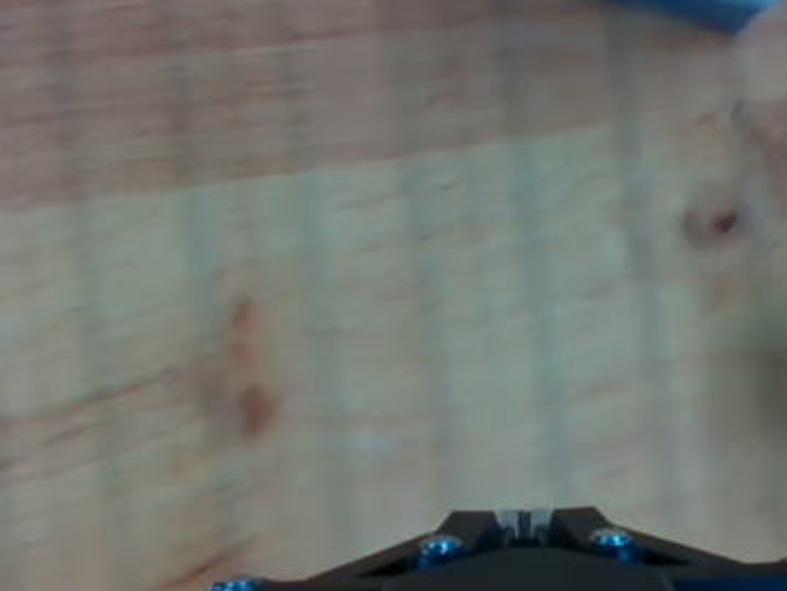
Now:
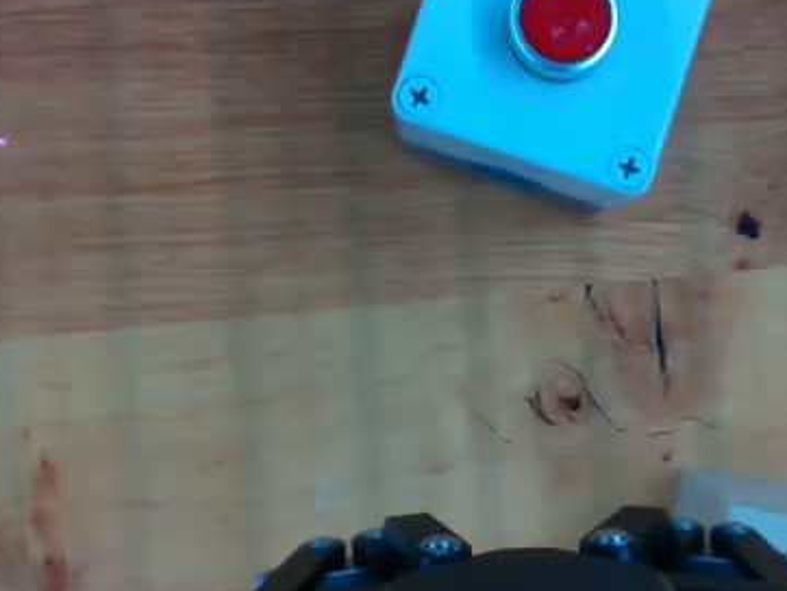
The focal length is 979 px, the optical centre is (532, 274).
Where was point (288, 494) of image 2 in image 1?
[462, 318]
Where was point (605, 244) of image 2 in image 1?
[753, 62]
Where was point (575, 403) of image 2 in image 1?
[728, 222]
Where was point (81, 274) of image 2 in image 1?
[260, 121]
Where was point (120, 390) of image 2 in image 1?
[303, 227]
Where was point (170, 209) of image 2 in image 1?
[336, 55]
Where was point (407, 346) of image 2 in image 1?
[565, 174]
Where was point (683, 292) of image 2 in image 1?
out of view
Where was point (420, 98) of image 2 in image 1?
out of view
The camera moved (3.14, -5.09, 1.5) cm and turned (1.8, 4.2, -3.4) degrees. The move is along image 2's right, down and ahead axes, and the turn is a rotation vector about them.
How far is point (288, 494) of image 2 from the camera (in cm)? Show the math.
In image 1: (462, 318)
Lens distortion: small
Without the rotation = (462, 318) rotated by (-1.8, -4.2, 3.4) degrees = (386, 343)
Parallax in y = 343 - 494 = -151 px
Pixels from centre = 343 - 274 = 69 px
Depth = (focal length * move down - pixels from centre * move ahead) / parallax = (979 * (-5.09) - 69 * 1.5) / (-151) = (-4983.11 - 103.5) / (-151) = -5086.61 / (-151) = 33.7 cm
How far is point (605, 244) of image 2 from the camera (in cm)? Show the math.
In image 1: (753, 62)
Lens distortion: small
Without the rotation = (753, 62) rotated by (-1.8, -4.2, 3.4) degrees = (689, 108)
Parallax in y = 108 - 244 = -136 px
Pixels from centre = 108 - 274 = -166 px
Depth = (focal length * move down - pixels from centre * move ahead) / parallax = (979 * (-5.09) - (-166) * 1.5) / (-136) = (-4983.11 - (-249)) / (-136) = -4734.11 / (-136) = 34.8 cm
